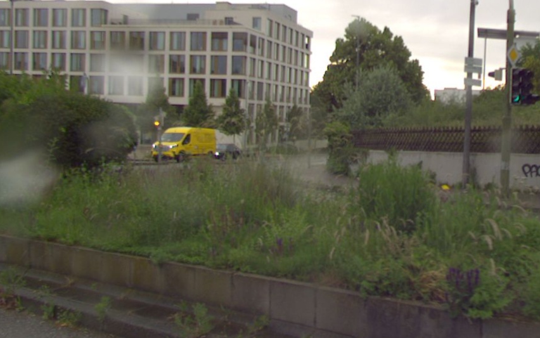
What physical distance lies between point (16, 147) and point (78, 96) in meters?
2.67

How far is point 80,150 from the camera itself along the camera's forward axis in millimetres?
10450

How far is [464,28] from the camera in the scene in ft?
54.9

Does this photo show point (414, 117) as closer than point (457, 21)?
No

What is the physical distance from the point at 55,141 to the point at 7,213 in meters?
1.96

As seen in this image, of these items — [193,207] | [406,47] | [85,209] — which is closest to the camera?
[193,207]

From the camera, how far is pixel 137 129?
1122cm

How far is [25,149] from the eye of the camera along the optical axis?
34.6 feet

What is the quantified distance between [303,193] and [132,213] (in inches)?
71.8

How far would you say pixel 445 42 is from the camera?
55.5 ft

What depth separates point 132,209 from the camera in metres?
6.82

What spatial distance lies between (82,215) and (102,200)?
1.49 feet

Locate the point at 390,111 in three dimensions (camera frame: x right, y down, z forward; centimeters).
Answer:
(505, -232, 2603)

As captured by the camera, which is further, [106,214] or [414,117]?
[414,117]

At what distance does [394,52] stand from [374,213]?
43.6 m

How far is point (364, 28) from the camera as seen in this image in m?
49.8

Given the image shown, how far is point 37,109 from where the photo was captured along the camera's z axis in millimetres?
10392

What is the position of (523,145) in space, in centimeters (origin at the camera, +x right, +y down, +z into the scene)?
(681, -58, 1617)

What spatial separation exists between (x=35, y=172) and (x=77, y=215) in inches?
165

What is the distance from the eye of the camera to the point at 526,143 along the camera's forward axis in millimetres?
15702

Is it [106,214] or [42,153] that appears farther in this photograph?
[42,153]

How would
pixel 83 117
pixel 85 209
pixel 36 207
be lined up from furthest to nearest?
pixel 83 117
pixel 36 207
pixel 85 209

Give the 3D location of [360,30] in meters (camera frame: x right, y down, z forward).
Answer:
(7.12, -10.56, 48.75)
